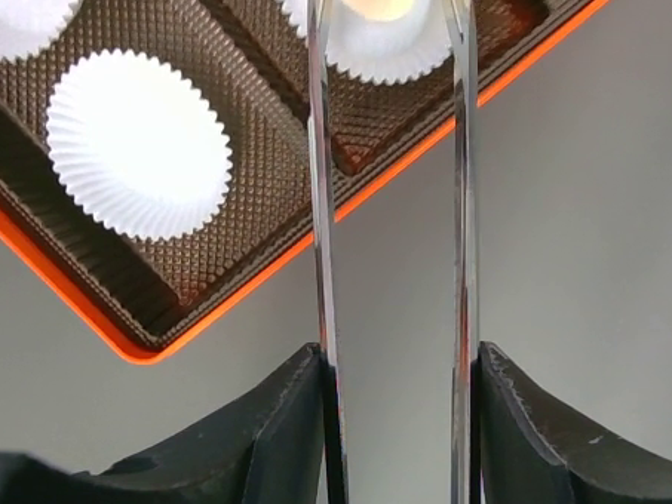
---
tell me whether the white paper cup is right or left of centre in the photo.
left
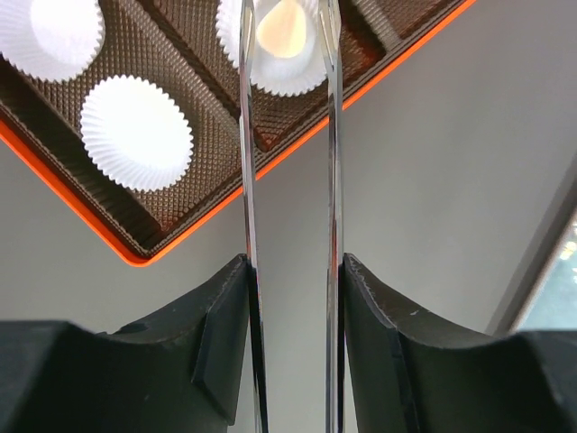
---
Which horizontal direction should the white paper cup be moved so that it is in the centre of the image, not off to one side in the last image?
right
